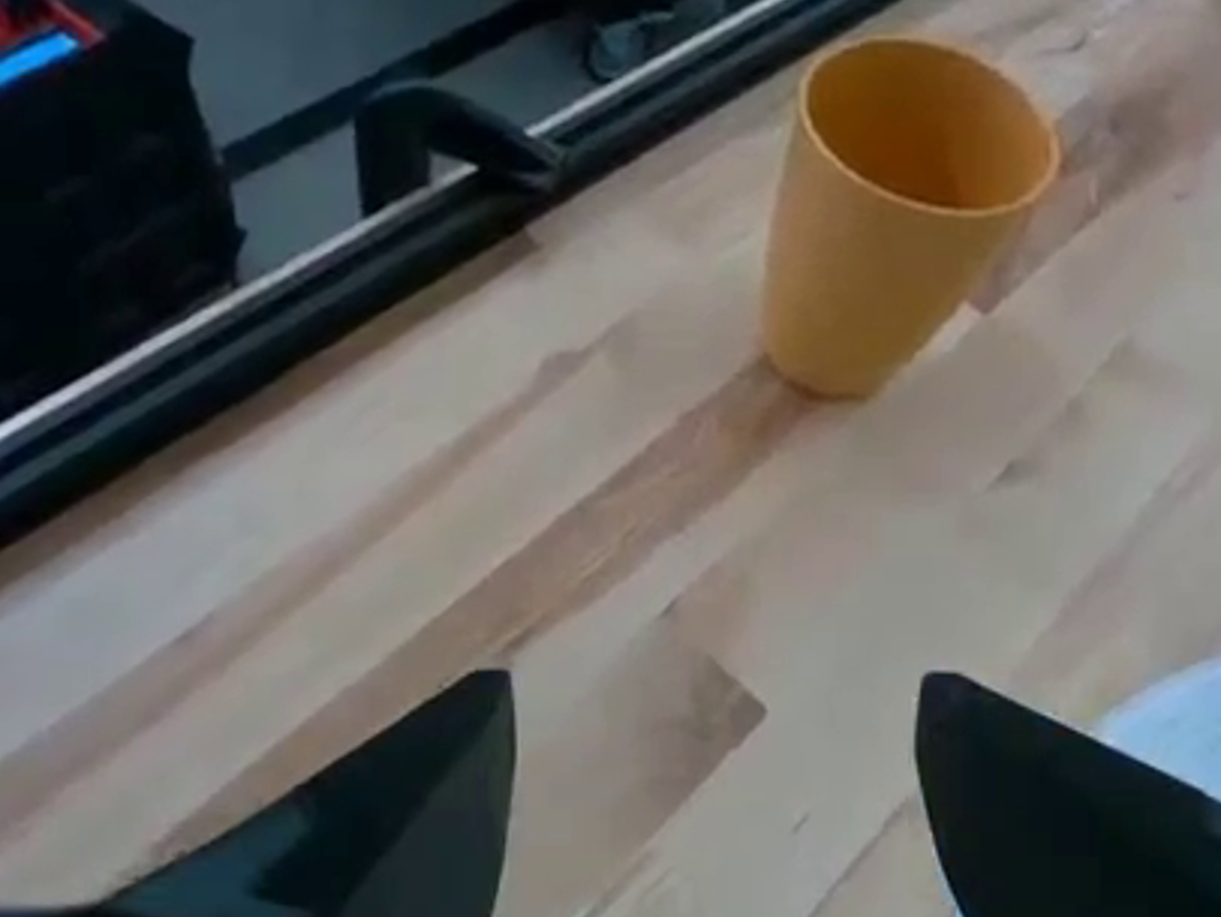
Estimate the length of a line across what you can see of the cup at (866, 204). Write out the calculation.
Physical size ≈ 6.9 cm
Opposite edges: (789, 148), (973, 284)
Apparent size = √((973 - 789)² + (284 - 148)²) = 229 px
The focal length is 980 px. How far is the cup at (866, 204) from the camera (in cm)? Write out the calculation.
Distance = focal length × physical size / apparent size = 980 × 6.9 / 229 = 29.5 cm
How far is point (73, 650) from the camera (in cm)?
28.3
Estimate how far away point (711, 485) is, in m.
0.336
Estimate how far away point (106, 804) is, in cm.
26.4
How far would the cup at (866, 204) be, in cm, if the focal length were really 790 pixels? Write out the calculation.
Distance = focal length × physical size / apparent size = 790 × 6.9 / 229 = 23.8 cm
